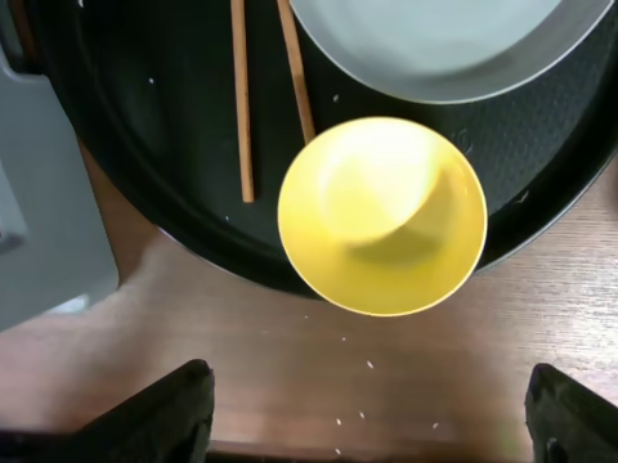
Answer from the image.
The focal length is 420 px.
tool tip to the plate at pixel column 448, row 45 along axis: 0.191 m
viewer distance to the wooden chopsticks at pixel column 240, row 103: 0.265 m
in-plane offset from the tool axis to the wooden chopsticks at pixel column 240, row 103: left: 0.082 m, then up: 0.035 m
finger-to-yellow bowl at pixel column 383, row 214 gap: 0.193 m
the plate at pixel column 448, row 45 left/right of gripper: right
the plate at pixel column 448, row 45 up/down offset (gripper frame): up: 0.069 m
